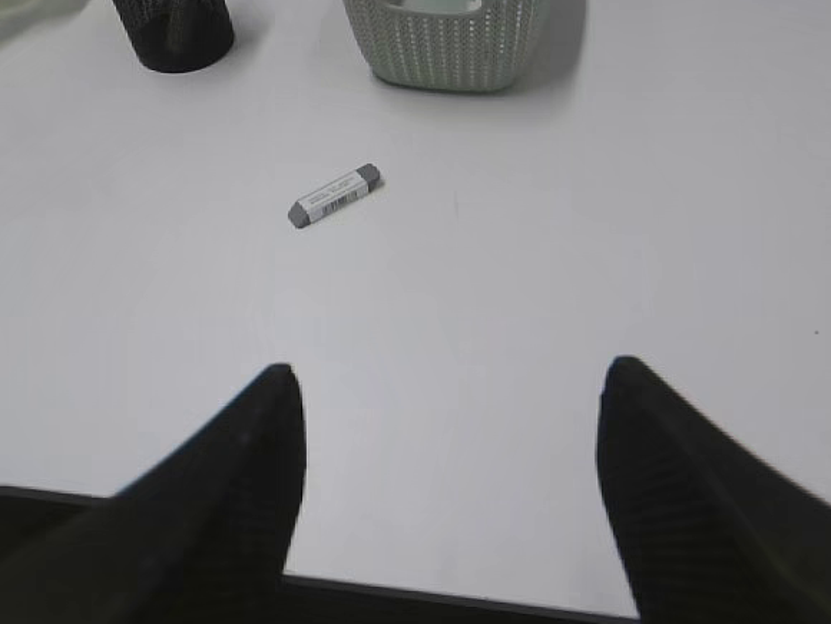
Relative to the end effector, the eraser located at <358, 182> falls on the left.
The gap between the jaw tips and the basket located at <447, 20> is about 39 centimeters.
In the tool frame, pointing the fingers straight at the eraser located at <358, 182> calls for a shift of 6 centimeters to the left and 6 centimeters down.
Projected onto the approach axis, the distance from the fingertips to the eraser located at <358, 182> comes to 33 centimeters.
